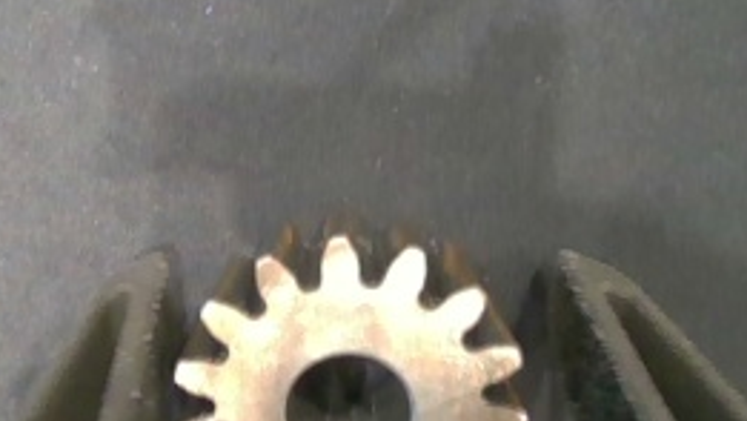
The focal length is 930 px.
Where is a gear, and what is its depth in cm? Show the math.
Location: (339, 333)
Opposite edges: (207, 400), (487, 400)
Span in pixels = 487 - 207 = 280 px
True span ≈ 3.3 cm
Depth = focal length * true span / span in pixels = 930 * 3.3 / 280 = 11.0 cm
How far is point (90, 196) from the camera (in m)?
0.13
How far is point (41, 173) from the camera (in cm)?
12.9
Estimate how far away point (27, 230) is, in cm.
13.1
